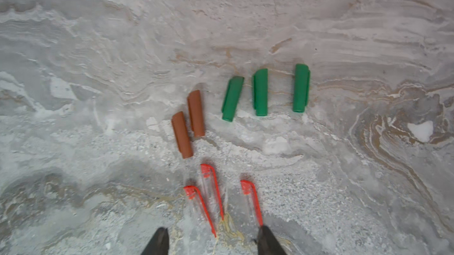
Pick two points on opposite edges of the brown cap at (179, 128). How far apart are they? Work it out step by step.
Real size ≈ 4.2 cm
Endpoints: (176, 113), (187, 157)
Apparent size = √((187 − 176)² + (157 − 113)²) = 45 px
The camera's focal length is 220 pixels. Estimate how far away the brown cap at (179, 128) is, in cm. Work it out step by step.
Depth = focal length × real size ÷ apparent size = 220 × 4.2 ÷ 45 = 20.5 cm
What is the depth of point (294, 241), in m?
0.200
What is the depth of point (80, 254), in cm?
22.0
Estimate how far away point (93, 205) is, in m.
0.223
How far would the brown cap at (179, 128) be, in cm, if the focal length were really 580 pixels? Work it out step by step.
Depth = focal length × real size ÷ apparent size = 580 × 4.2 ÷ 45 = 54.1 cm
